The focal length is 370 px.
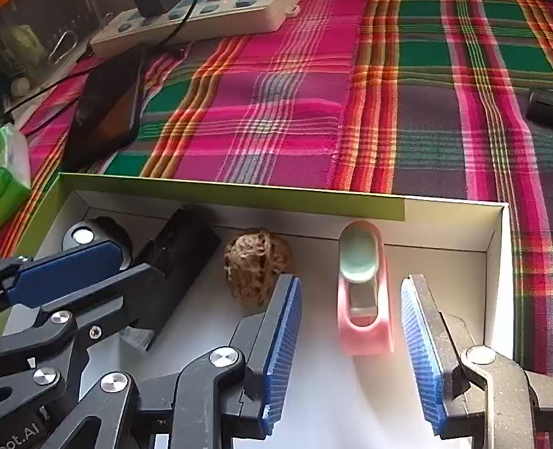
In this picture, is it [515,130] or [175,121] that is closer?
[515,130]

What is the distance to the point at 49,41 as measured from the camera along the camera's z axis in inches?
16.67

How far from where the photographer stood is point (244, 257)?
141 mm

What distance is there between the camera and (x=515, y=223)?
0.141 meters

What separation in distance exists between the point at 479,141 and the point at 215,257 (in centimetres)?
14.8

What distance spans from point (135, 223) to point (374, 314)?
5.78 inches

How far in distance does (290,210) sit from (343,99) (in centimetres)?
10.1

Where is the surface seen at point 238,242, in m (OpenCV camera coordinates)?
(-0.015, 0.007, 0.146)

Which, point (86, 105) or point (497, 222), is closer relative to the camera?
point (497, 222)

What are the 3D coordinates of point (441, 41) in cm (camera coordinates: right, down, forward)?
(11.7, -13.4, 22.9)

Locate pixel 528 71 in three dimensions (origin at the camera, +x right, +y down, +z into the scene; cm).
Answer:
(16.5, -10.2, 19.0)

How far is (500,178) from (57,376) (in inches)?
7.66

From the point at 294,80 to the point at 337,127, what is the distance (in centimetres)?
6.0

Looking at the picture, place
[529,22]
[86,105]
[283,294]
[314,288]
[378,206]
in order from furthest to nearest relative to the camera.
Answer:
[86,105] → [529,22] → [314,288] → [378,206] → [283,294]

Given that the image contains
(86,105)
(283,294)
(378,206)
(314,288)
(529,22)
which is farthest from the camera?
(86,105)

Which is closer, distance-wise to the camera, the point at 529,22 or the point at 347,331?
the point at 347,331

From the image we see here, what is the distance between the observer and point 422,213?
0.419 ft

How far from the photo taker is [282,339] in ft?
0.306

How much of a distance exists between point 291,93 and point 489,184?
0.137 meters

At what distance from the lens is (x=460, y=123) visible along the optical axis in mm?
180

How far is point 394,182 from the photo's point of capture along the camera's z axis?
0.174 metres

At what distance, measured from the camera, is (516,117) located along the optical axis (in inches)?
6.75

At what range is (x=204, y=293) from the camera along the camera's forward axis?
0.169m
